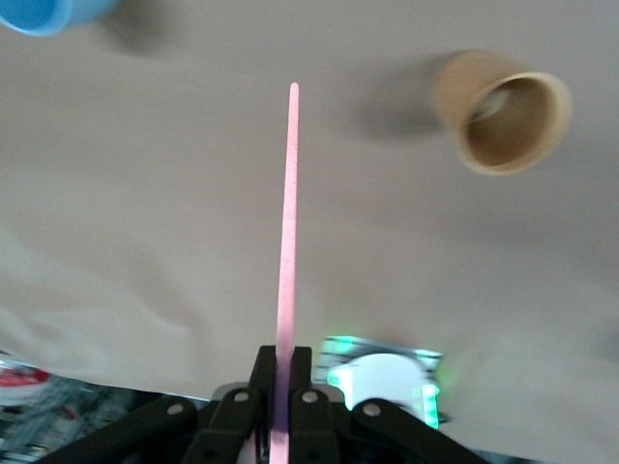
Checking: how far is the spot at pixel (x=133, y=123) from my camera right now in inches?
17.8
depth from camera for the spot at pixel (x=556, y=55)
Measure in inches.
14.6
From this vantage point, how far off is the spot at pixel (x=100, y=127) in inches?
18.0
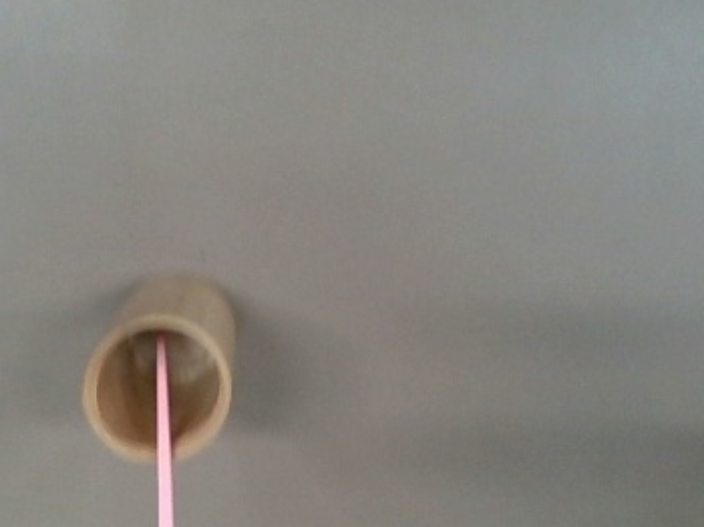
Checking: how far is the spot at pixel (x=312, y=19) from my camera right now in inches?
19.6
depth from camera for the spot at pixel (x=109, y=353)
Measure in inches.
16.7
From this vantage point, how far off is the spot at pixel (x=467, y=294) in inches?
21.3
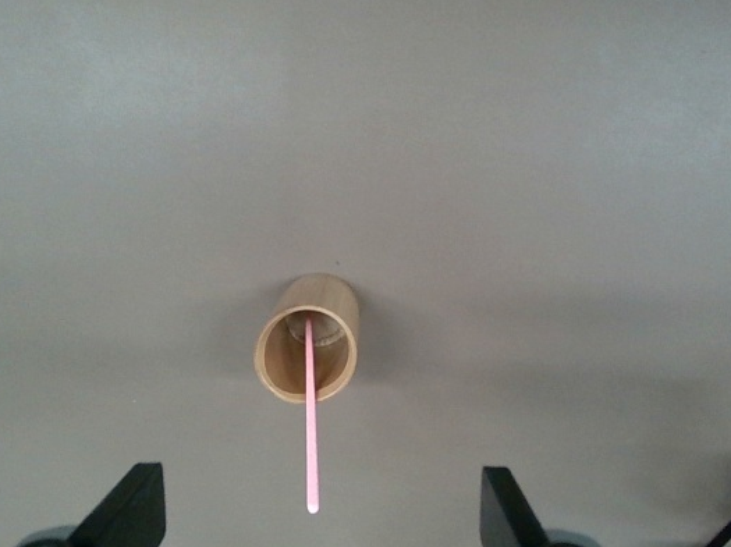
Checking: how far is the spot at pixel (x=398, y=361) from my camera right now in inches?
21.7
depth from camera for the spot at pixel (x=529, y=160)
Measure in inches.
20.0
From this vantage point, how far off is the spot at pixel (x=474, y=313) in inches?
21.2
